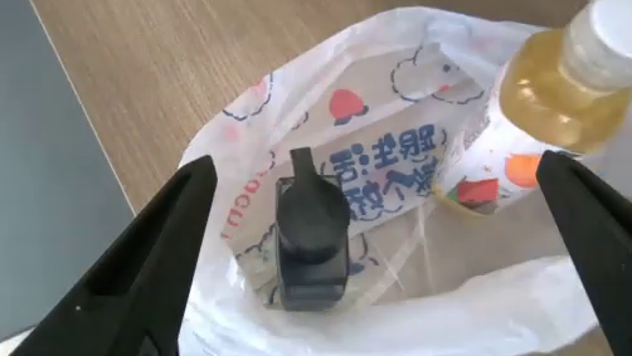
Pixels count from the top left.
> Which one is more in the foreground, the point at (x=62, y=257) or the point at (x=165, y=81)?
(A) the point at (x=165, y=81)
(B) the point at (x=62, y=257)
(A)
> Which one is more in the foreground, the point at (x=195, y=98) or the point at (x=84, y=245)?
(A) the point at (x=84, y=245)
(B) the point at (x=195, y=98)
(B)
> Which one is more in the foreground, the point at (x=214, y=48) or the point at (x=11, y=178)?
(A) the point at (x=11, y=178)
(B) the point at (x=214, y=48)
(B)
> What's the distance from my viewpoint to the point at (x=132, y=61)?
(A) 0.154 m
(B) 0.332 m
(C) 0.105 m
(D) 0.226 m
(B)
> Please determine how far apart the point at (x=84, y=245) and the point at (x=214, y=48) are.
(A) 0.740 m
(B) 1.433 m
(A)
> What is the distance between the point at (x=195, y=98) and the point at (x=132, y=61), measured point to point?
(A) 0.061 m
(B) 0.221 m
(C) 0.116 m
(A)
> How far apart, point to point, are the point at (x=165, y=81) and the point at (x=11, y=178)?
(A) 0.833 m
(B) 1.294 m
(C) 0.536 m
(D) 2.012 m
(A)
